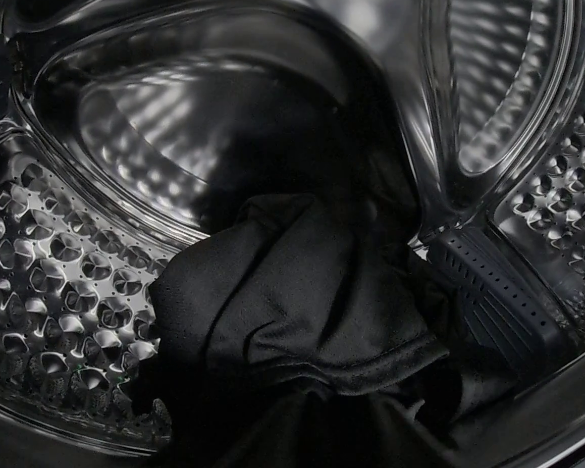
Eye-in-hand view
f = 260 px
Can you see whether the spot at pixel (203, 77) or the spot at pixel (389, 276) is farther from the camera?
spot at pixel (203, 77)
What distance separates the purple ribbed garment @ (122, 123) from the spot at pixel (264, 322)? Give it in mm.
no purple ribbed garment in view
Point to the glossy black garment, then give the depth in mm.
(291, 305), 111 millimeters
